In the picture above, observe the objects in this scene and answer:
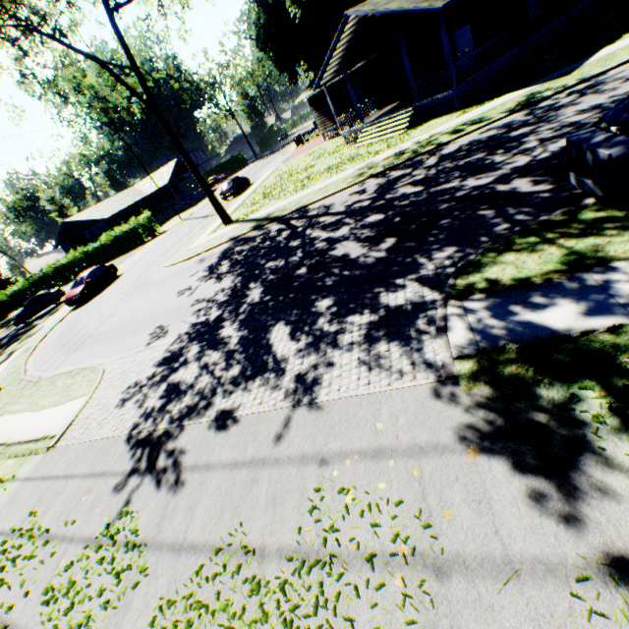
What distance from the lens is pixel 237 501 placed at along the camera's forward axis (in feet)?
14.7

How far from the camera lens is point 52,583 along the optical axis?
4.82 meters

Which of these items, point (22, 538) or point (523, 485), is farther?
point (22, 538)

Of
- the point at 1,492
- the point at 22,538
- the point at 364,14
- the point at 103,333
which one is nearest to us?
the point at 22,538

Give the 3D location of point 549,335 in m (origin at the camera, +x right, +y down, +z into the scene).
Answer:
(3.10, 0.28, 4.15)

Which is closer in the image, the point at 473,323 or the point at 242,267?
the point at 473,323

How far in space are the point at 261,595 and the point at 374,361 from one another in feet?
11.1

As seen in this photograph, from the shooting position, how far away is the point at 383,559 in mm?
3186

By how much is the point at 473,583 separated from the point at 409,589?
0.57 meters

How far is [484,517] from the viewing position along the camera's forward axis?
308cm

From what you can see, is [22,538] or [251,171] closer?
[22,538]

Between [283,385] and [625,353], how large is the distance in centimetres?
485

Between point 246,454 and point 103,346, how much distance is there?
11.4 metres

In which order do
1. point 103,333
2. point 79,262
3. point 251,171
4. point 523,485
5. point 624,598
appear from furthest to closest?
1. point 251,171
2. point 79,262
3. point 103,333
4. point 523,485
5. point 624,598

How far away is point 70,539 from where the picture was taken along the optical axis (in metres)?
5.43

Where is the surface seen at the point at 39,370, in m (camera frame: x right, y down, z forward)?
(-13.14, 2.66, 15.04)

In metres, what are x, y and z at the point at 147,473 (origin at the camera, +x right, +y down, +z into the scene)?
(-3.09, 2.94, 5.82)

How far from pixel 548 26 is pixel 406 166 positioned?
50.4 ft

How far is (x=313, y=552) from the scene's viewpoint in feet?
11.6

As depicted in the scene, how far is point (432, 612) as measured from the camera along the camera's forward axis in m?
2.73

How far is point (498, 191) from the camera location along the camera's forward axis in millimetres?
8031

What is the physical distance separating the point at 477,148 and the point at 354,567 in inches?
503

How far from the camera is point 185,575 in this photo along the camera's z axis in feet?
13.1
